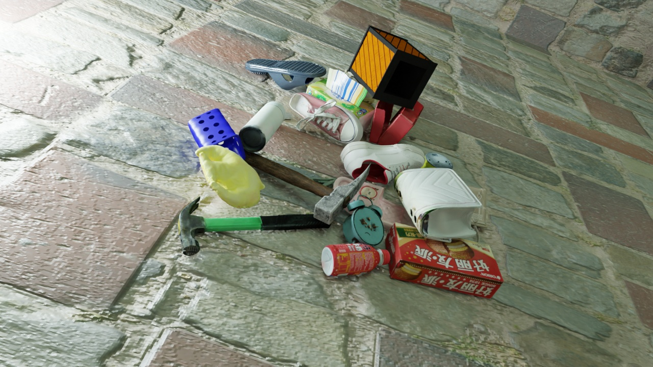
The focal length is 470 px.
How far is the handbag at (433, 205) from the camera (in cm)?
105.4
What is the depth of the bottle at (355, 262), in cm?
93.4
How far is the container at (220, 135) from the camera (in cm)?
105.6
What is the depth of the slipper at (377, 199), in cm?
109.3
